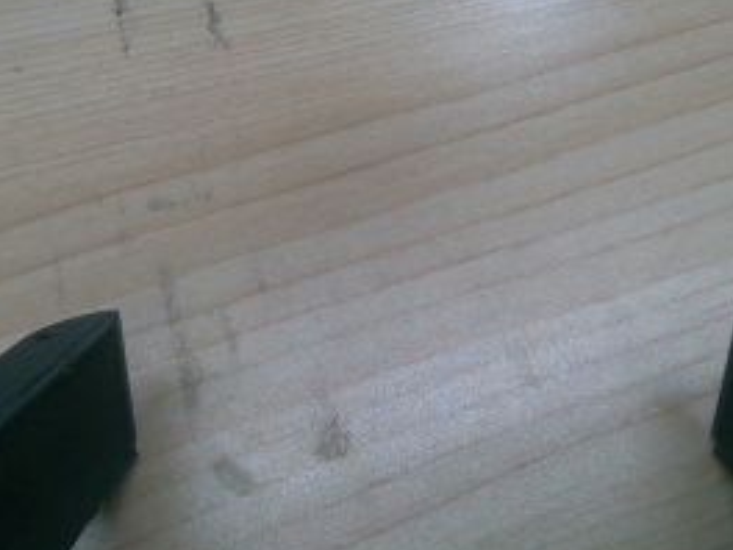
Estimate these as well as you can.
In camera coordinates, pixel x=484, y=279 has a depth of 111 millimetres.
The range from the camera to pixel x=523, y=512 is 93 millimetres.
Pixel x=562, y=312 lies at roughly 109 millimetres from the camera.
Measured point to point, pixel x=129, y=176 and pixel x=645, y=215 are 103 millimetres apart.
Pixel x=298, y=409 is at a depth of 100 millimetres.
